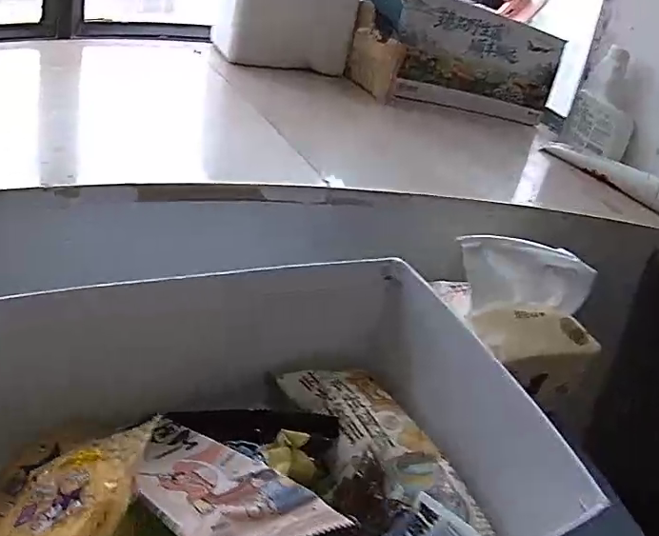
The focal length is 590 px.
In this image, the depth of the pink pouch seen at <240, 506> is roughly 22.7 cm.
In this image, the depth of the round yellow cracker pack seen at <54, 525> is roughly 19.9 cm.
In this image, the depth of the point at <618, 223> is roughly 60.0 cm.
In this image, the depth of the white box seen at <49, 344> is roughly 28.1 cm.
